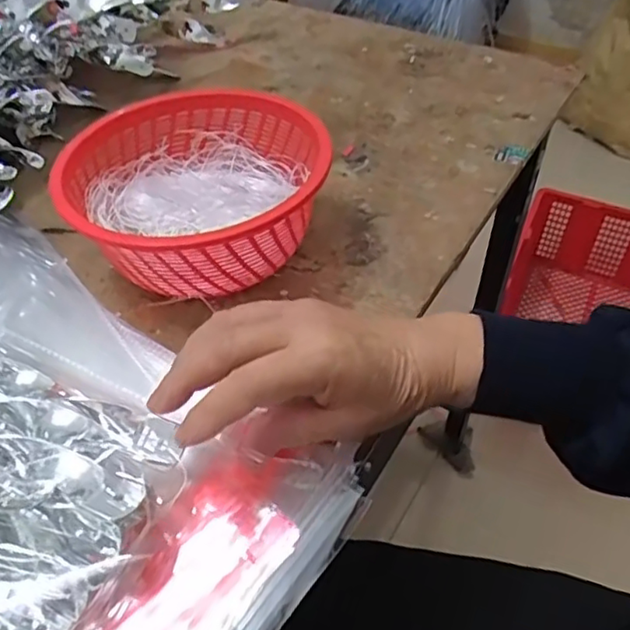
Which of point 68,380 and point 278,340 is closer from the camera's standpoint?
point 278,340

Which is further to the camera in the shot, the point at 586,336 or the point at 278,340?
the point at 586,336

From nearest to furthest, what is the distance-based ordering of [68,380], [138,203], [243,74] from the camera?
[68,380] → [138,203] → [243,74]

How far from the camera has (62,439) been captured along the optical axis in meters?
0.305

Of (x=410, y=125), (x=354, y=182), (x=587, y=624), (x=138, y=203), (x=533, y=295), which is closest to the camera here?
(x=587, y=624)

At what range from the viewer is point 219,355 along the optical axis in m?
0.293

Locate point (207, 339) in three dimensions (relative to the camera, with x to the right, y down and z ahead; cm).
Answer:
(-5.3, 1.2, 30.3)

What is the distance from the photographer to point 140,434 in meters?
0.313

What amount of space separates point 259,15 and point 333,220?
0.380 m

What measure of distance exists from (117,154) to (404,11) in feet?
4.542

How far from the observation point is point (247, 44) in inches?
27.39

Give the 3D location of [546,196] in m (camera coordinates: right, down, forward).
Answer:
(0.508, -0.261, 1.365)

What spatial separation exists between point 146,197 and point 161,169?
0.044 meters

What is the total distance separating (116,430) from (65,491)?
0.123 feet

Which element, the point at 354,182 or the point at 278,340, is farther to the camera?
the point at 354,182

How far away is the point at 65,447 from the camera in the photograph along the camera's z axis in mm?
301

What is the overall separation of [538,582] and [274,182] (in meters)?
0.353

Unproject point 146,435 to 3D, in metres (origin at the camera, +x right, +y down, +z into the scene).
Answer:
(-0.085, 0.061, 0.313)

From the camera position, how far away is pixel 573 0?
72.69 inches

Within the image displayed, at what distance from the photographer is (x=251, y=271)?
401mm

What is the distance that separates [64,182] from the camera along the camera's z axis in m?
0.394

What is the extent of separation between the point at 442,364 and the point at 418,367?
1.5cm

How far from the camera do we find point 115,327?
1.307 ft
